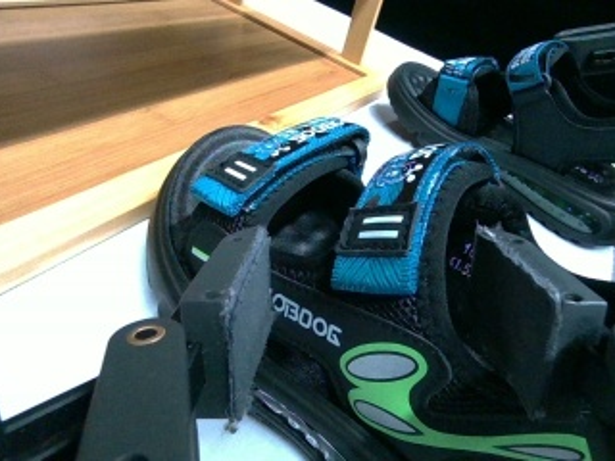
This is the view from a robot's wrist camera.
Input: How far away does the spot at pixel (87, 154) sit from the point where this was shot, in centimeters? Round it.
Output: Estimated at 20cm.
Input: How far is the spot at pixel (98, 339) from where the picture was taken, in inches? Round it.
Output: About 5in.
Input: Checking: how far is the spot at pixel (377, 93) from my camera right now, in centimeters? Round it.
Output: Roughly 34cm.
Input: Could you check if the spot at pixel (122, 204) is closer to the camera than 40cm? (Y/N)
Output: Y
